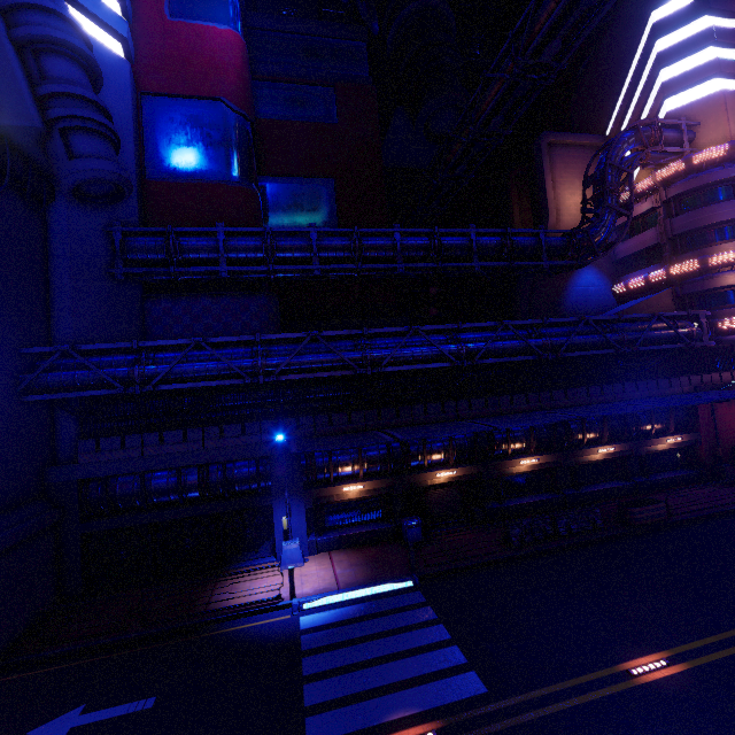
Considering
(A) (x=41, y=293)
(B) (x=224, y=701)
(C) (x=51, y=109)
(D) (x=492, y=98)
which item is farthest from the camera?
(D) (x=492, y=98)

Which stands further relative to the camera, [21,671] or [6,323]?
[6,323]

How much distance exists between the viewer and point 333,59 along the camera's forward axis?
33.3 metres

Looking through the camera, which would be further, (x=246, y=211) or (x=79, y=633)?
(x=246, y=211)

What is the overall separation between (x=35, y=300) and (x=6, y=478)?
294 inches

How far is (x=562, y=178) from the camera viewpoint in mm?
33688

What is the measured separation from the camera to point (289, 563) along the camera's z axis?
54.4 ft

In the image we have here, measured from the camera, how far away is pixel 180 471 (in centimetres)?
1689

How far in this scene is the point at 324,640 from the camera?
11.8 m

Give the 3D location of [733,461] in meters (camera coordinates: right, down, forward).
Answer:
(23.39, 5.99, 23.50)

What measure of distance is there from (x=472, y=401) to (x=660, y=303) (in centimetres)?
2011

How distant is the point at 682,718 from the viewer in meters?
8.13

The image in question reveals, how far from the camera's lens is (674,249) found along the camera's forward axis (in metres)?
29.0

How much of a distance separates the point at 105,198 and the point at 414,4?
38831 millimetres

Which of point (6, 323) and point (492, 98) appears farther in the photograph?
point (492, 98)

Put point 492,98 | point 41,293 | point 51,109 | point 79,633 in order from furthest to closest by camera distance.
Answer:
point 492,98
point 41,293
point 51,109
point 79,633

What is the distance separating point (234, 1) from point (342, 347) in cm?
2491

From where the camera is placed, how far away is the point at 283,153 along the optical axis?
31.2 meters

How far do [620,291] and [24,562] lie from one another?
42912mm

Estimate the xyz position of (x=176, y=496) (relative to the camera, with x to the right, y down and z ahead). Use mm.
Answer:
(-8870, 5993, 17047)

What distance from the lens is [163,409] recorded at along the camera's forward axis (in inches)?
709

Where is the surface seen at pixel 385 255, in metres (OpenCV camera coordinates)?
(1.09, -6.85, 22.48)

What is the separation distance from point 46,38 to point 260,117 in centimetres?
1930
